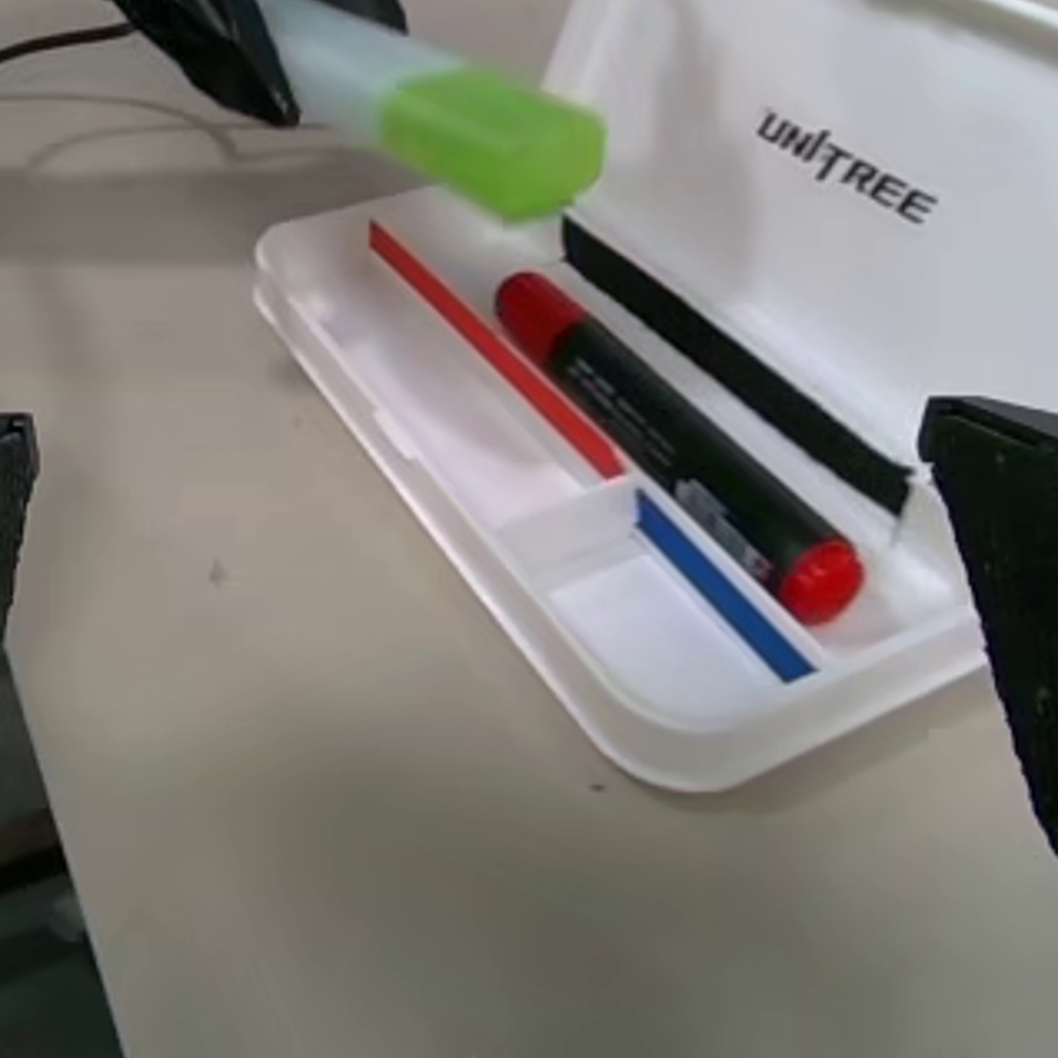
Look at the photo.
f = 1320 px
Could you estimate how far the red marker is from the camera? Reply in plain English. Somewhere near 278 millimeters.
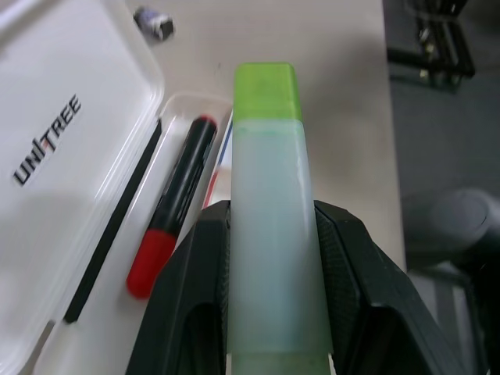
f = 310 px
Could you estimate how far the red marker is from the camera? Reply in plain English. Somewhere near 187 millimeters.
